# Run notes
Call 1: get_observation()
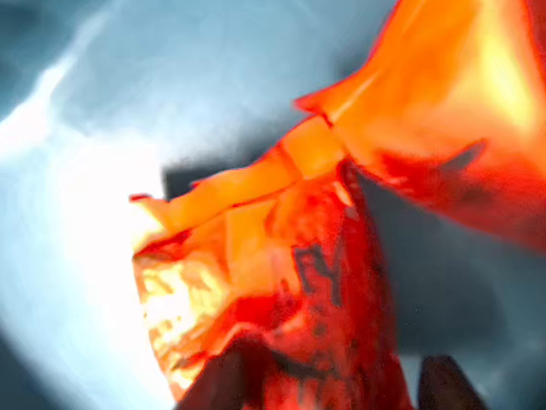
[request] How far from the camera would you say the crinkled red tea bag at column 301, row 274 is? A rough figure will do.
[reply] The depth is 3 inches.
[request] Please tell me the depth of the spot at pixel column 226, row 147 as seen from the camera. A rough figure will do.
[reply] The depth is 5 inches.
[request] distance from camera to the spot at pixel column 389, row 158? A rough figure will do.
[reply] I'd say 4 inches.
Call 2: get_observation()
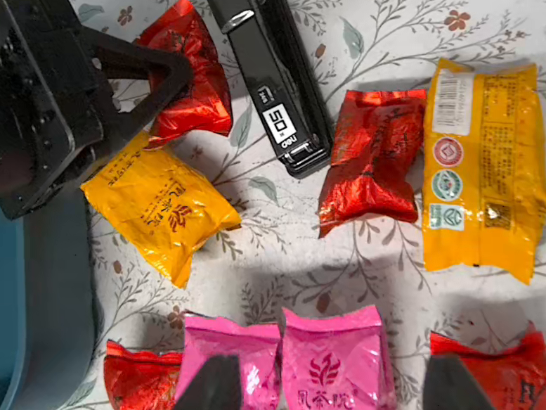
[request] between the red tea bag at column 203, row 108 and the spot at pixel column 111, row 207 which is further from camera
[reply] Probably the spot at pixel column 111, row 207.
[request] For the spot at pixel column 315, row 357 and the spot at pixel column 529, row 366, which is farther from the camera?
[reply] The spot at pixel column 315, row 357 is more distant.
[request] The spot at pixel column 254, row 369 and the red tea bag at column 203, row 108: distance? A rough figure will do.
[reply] Around 5 inches.
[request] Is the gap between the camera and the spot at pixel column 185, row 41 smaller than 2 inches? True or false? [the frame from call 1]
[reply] false
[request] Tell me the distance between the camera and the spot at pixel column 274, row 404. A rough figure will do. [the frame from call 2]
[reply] Roughly 11 inches from the viewpoint.
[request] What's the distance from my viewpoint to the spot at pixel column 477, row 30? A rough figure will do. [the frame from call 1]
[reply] The camera is 3 inches from the spot at pixel column 477, row 30.
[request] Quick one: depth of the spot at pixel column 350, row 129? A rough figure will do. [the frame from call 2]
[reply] Approximately 11 inches.
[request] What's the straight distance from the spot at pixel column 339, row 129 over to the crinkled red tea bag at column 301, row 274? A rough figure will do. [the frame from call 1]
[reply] The distance is about 1 inch.
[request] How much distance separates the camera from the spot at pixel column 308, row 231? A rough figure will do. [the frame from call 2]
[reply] About 12 inches from the camera.
